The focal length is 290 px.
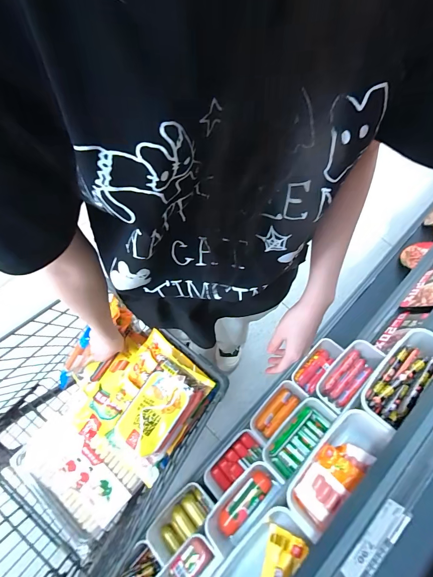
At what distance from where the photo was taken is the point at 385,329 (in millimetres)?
878

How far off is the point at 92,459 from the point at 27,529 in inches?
8.55

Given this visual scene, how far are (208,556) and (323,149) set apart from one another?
0.852m

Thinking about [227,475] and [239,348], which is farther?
[239,348]

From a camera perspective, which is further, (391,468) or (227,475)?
(227,475)

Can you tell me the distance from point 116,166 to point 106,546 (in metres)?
0.863

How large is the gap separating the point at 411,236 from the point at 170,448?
4.302 ft

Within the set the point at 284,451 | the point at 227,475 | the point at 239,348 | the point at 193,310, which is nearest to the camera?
the point at 193,310

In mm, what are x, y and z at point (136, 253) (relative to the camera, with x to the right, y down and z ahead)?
(-67, -30, 245)

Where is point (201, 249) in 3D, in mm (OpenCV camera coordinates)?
(-15, -40, 300)

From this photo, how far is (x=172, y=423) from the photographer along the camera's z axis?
0.522 m

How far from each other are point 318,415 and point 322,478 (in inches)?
10.86

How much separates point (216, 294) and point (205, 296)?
0.017 m

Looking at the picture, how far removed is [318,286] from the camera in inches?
15.14

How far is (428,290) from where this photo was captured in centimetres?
84.9

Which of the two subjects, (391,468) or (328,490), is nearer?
(391,468)

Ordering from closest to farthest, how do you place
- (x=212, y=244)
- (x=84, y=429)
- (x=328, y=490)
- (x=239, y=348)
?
(x=212, y=244)
(x=328, y=490)
(x=84, y=429)
(x=239, y=348)

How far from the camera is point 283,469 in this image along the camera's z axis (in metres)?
0.755

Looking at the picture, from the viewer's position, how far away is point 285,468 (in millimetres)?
754

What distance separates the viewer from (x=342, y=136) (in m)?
0.184

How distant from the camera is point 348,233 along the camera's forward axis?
0.361 meters

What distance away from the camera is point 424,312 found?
2.691ft

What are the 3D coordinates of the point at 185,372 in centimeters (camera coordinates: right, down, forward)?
(-6.0, 16.1, 55.9)
